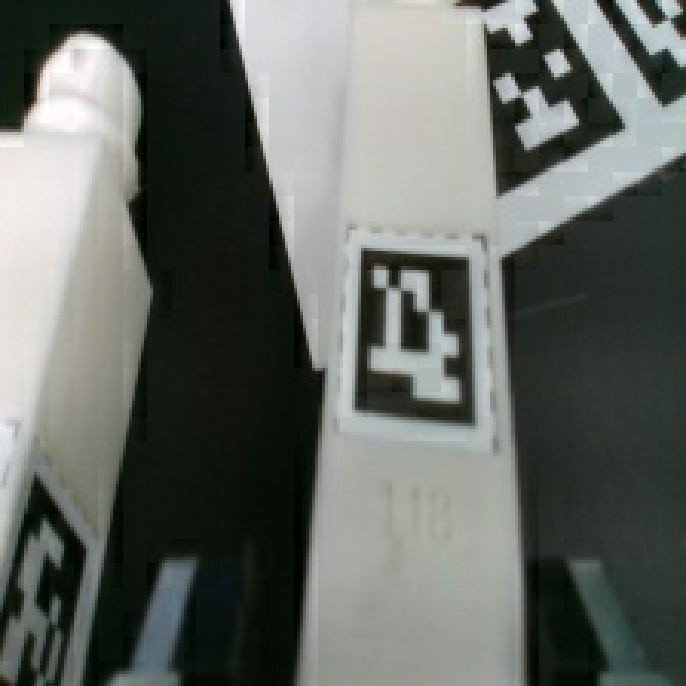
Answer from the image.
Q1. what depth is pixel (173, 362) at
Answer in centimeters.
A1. 11.7 centimeters.

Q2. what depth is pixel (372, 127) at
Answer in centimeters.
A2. 9.8 centimeters.

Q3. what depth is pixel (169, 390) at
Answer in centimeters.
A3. 11.5 centimeters.

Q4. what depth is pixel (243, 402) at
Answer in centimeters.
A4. 11.3 centimeters.

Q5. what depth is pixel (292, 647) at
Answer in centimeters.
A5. 9.5 centimeters.

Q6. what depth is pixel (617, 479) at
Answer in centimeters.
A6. 10.5 centimeters.

